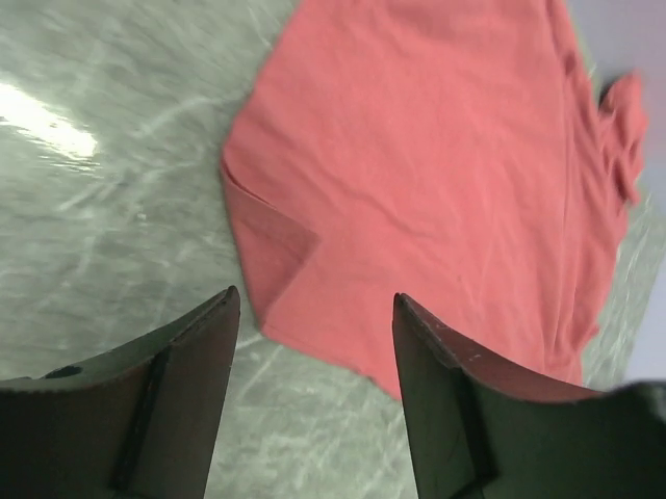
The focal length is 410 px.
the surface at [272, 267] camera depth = 11.1 inches
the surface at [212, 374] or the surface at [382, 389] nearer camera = The surface at [212, 374]
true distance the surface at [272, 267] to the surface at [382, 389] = 6.5 inches
